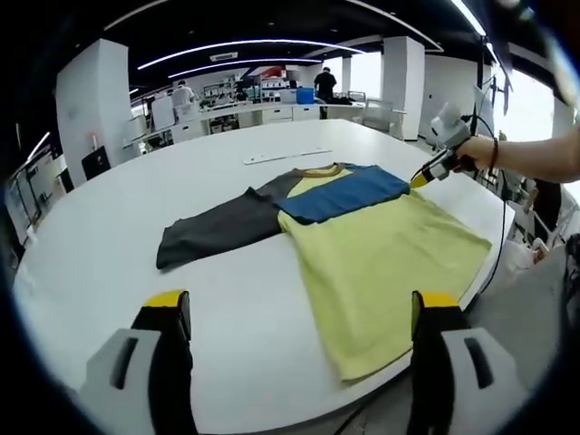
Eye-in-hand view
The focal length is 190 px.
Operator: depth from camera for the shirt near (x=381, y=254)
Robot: 25.4 cm
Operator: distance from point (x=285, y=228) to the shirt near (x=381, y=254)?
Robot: 15.2 cm
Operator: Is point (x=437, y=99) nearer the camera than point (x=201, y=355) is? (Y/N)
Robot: N
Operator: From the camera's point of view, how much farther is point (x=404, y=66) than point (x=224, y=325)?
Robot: 276.8 cm
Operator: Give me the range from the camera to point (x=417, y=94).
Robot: 335.5 cm
